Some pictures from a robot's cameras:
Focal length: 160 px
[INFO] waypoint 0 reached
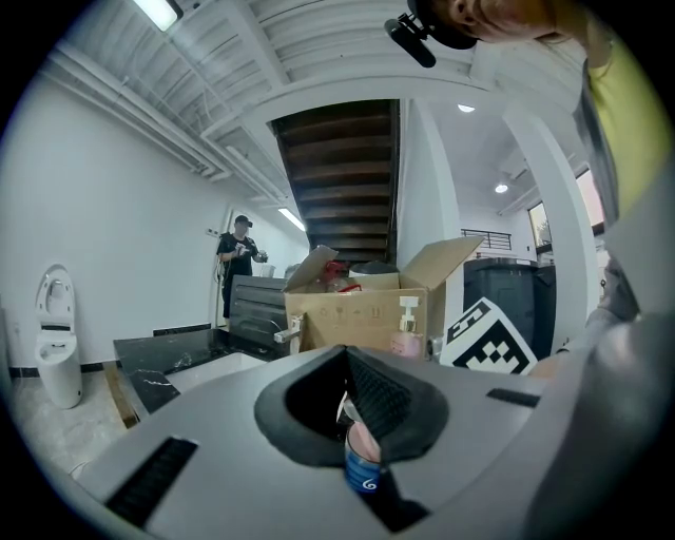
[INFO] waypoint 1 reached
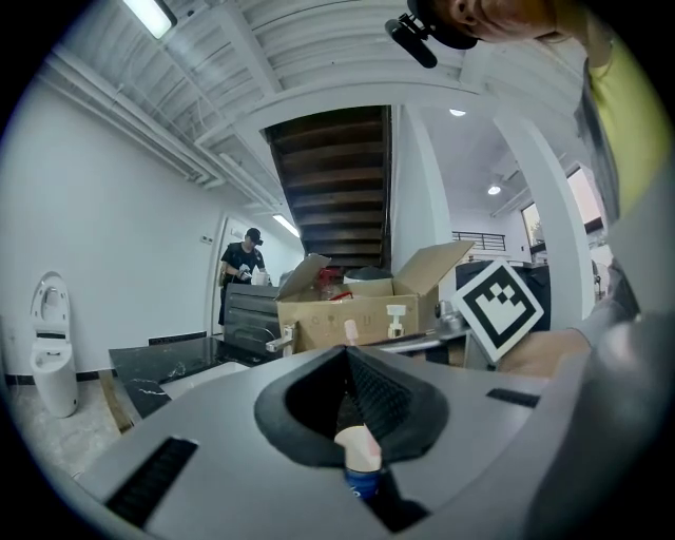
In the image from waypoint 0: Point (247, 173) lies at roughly 1.9 m from the camera.
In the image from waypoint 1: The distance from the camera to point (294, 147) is 1.5 m.
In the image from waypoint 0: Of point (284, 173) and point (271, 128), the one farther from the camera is point (284, 173).
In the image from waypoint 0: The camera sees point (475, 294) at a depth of 0.8 m.
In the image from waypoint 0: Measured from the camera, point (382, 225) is 2.1 m away.
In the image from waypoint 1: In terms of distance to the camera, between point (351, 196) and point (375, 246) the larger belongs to point (375, 246).
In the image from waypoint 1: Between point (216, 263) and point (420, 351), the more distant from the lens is point (216, 263).
